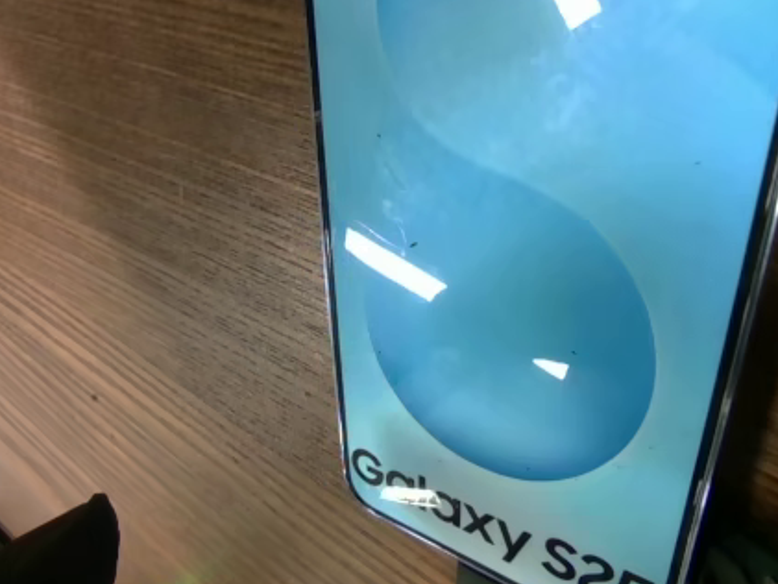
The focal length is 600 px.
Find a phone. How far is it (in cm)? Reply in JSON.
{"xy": [562, 121], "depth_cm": 7.1}
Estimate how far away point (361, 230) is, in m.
0.094
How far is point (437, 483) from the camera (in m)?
0.105
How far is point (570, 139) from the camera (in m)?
0.071
